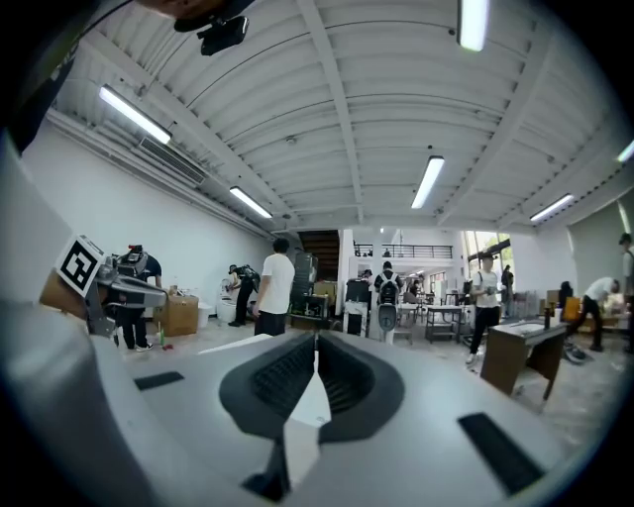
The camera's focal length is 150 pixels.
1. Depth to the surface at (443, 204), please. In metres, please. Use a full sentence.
The camera is separated from the surface at (443, 204) by 2.49 m.
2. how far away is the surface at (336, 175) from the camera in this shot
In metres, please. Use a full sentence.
The distance from the camera to the surface at (336, 175) comes out to 2.28 m.
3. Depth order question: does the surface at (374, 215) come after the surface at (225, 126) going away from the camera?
yes
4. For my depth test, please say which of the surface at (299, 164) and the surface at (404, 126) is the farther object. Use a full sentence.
In terms of distance to the camera, between the surface at (299, 164) and the surface at (404, 126) the larger belongs to the surface at (299, 164).
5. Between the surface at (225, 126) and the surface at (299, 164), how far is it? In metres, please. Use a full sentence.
As the crow flies, the surface at (299, 164) to the surface at (225, 126) is 1.16 m.
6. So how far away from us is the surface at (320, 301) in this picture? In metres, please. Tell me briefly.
The scene depth at the surface at (320, 301) is 3.11 m.
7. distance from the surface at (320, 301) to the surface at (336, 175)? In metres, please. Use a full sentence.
A string stretched from the surface at (320, 301) to the surface at (336, 175) would measure 2.45 m.
